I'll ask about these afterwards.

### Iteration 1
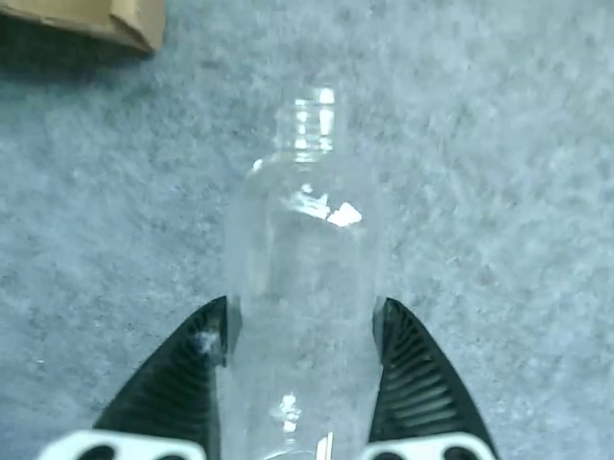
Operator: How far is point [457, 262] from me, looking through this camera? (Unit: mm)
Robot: 179mm
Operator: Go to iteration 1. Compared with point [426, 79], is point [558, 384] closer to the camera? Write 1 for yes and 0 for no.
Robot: 0
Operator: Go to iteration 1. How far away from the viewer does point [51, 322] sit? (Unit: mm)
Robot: 162mm

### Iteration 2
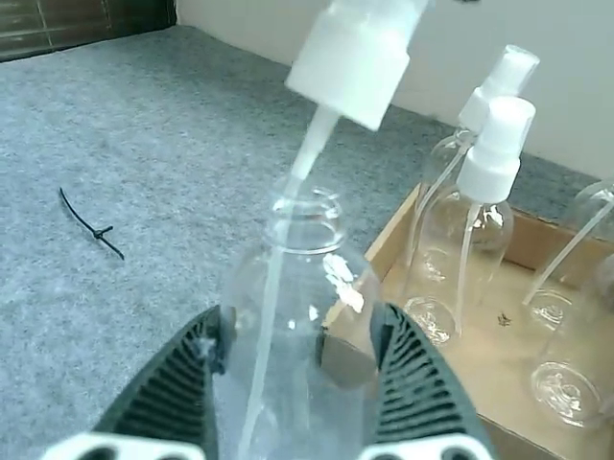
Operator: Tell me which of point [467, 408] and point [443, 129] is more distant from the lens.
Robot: point [443, 129]
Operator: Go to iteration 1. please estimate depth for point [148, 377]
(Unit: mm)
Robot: 90mm

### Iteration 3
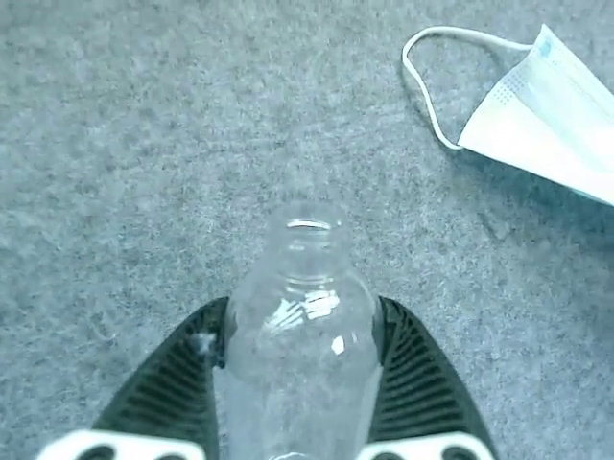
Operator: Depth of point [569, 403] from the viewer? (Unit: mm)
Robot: 226mm
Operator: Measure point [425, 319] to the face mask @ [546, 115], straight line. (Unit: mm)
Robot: 133mm

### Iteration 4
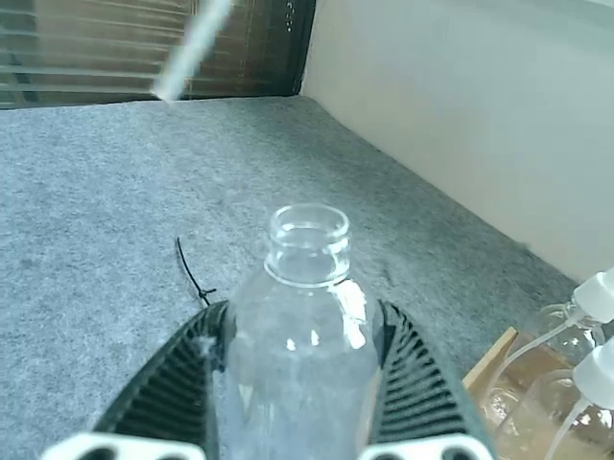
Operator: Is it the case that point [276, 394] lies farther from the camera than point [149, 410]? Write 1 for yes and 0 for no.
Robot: 1
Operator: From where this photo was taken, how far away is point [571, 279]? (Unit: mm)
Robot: 452mm
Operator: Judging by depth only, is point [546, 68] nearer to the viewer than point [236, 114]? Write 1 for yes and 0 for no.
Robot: 1
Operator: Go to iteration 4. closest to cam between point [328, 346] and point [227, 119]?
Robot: point [328, 346]
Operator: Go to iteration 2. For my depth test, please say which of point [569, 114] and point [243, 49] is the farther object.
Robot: point [243, 49]
